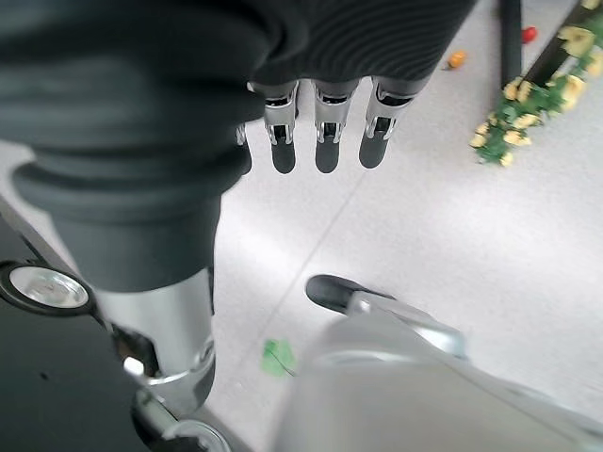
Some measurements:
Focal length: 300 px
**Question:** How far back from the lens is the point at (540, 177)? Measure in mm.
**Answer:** 561 millimetres

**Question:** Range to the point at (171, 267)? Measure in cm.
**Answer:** 7.0 centimetres

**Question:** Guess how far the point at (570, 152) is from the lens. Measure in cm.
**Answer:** 55.5 centimetres

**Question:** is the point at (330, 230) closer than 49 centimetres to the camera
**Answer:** no

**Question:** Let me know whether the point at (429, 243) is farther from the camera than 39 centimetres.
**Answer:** yes

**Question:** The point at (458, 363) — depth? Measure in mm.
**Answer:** 230 millimetres

